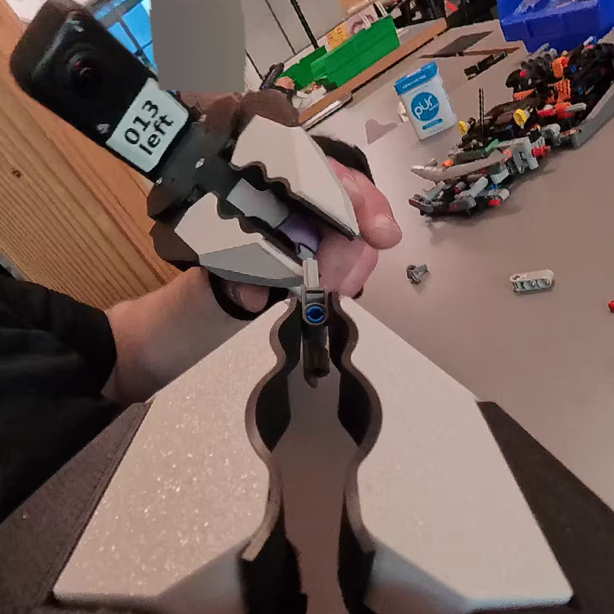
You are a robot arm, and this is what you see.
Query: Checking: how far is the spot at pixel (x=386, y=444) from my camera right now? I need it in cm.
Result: 8.4
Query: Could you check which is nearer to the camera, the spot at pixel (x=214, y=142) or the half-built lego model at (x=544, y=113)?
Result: spot at pixel (x=214, y=142)
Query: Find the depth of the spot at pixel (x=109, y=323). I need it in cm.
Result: 47.2
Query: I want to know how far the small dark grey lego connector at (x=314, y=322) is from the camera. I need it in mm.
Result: 138
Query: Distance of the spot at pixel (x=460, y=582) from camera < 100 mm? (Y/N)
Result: Y.
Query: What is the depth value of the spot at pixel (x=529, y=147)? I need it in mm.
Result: 418
